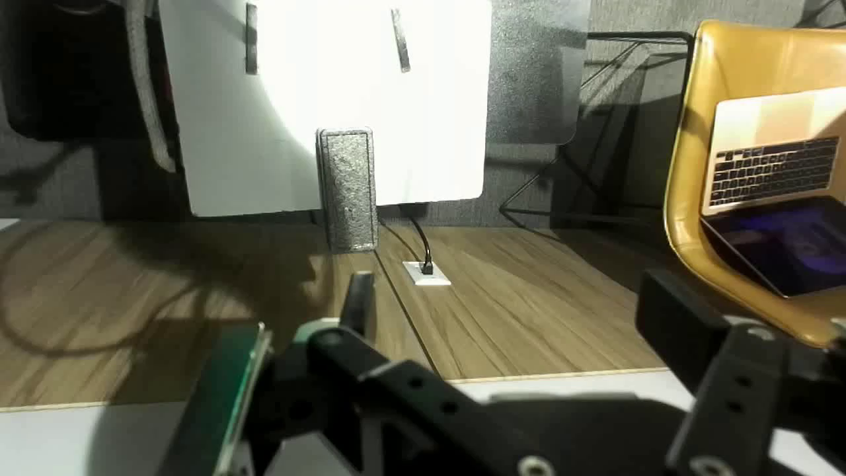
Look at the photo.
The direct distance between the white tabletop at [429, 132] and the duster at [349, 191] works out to 10.1cm.
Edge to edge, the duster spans 5.2cm.
